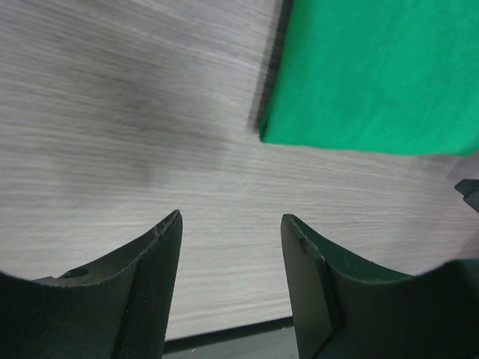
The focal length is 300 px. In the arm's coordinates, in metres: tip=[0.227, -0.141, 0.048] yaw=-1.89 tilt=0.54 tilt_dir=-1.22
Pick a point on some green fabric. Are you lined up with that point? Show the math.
Green fabric: pixel (378, 76)
Spot straight below the gripper: (208, 181)
Gap right in the picture ≈ 0.101 m
Gap up in the picture ≈ 0.058 m
Picture right, in the arm's axes = (cos(yaw), sin(yaw)) = (cos(-1.89), sin(-1.89)) = (-0.314, -0.949)
Picture up, in the arm's axes = (-sin(yaw), cos(yaw)) = (0.949, -0.314)
Move = gap right × picture right + gap up × picture up = 0.101 × (-0.314, -0.949) + 0.058 × (0.949, -0.314) = (0.023, -0.114) m
Goal = tip + move = (0.227, -0.141) + (0.023, -0.114) = (0.250, -0.255) m
Length of the move = √(0.023² + (-0.114)²) = 0.116 m
Lined up (within 0.02 m)? 0.116 ≥ 0.02, so no
